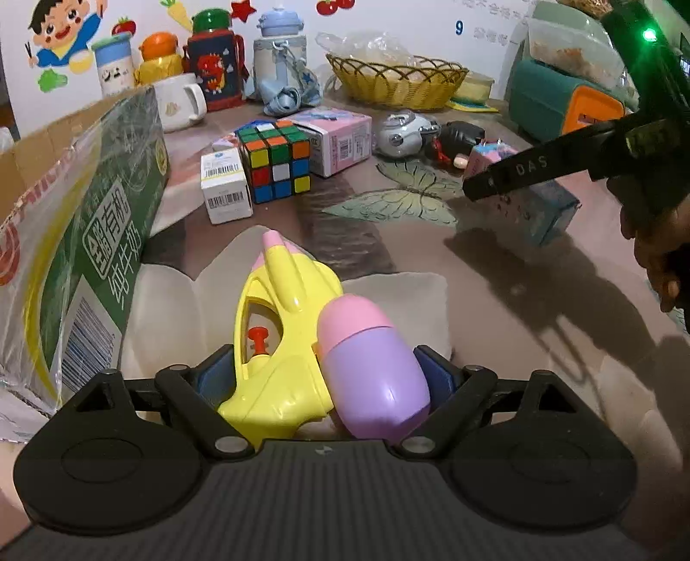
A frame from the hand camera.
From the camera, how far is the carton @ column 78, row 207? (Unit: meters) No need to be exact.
0.12 m
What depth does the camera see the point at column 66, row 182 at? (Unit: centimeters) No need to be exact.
11 cm
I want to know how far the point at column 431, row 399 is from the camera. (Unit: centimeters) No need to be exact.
11 cm
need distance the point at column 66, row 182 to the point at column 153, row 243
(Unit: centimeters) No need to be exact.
12 cm
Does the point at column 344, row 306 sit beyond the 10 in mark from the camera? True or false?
false
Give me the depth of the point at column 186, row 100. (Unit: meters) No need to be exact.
0.40 m
